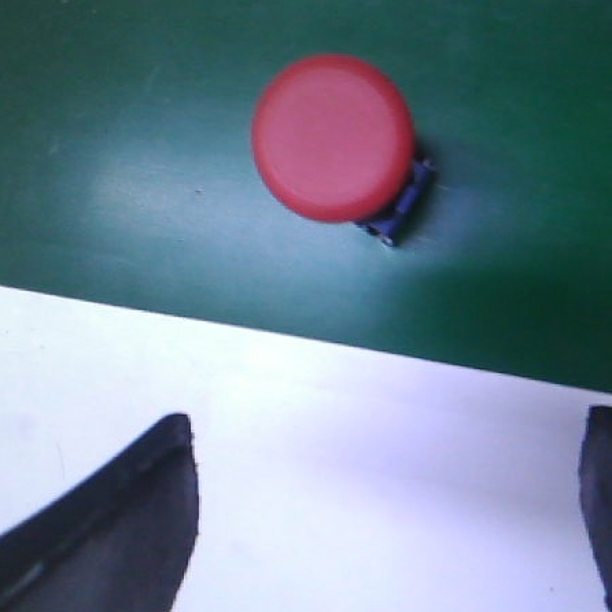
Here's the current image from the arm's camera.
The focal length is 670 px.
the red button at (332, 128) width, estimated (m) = 0.036
